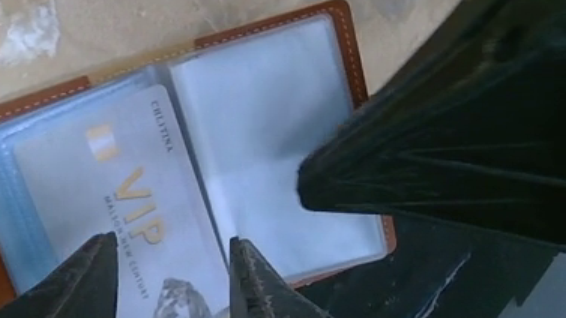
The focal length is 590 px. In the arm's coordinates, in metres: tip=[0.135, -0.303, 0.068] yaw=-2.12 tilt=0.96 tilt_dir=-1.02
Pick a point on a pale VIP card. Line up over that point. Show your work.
Pale VIP card: at (111, 170)
Going straight down, the gripper lands at: (99, 227)
Offset right in the image ≈ 0.004 m
Offset up in the image ≈ 0.018 m
Image right, in the arm's axes = (cos(yaw), sin(yaw)) = (cos(-2.12), sin(-2.12)) = (-0.522, -0.853)
Image up, in the arm's axes = (-sin(yaw), cos(yaw)) = (0.853, -0.522)
Move = offset right × image right + offset up × image up = 0.004 × (-0.522, -0.853) + 0.018 × (0.853, -0.522) = (0.013, -0.013) m
Target = tip + move = (0.135, -0.303) + (0.013, -0.013) = (0.148, -0.316) m
Length of the move = √(0.013² + (-0.013)²) = 0.018 m
Lined up to begin with (within 0.02 m)? 0.018 < 0.02, so yes
